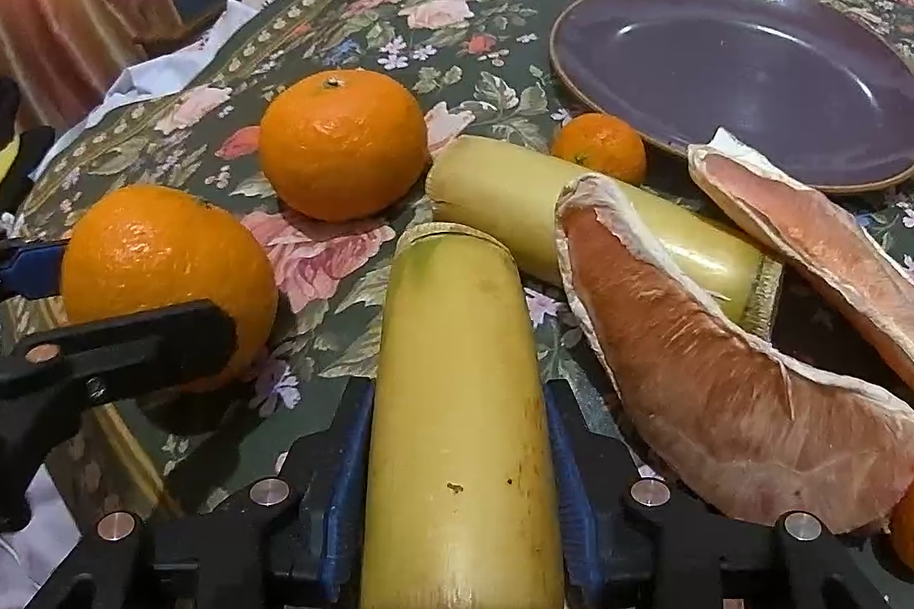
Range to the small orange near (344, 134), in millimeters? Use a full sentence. The small orange near (344, 134) has a depth from the camera of 164 mm.
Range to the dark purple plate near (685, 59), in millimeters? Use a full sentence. The dark purple plate near (685, 59) has a depth from the camera of 222 mm.
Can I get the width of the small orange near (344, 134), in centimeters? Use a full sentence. The width across the small orange near (344, 134) works out to 6.0 cm.
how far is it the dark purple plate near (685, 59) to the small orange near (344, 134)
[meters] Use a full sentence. The 3D distance between the dark purple plate near (685, 59) and the small orange near (344, 134) comes to 0.171 m.
